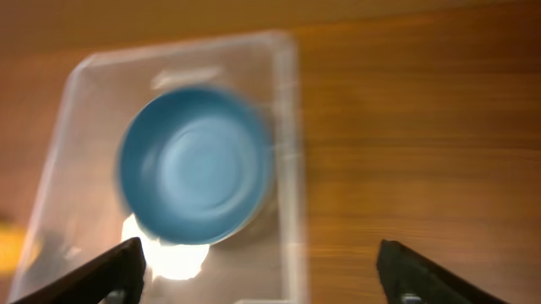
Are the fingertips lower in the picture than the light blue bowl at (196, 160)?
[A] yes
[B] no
[A]
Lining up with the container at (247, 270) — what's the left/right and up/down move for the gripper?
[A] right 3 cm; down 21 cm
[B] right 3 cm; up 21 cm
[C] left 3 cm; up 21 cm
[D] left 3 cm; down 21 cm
[D]
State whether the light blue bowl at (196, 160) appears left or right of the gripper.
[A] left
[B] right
[A]
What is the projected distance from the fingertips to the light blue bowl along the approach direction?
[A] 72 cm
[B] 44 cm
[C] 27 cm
[C]
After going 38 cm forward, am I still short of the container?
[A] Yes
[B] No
[B]
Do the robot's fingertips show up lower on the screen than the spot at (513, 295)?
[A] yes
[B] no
[B]
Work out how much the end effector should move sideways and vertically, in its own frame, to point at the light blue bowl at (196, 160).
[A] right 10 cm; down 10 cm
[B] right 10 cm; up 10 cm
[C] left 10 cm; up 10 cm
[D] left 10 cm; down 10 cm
[D]
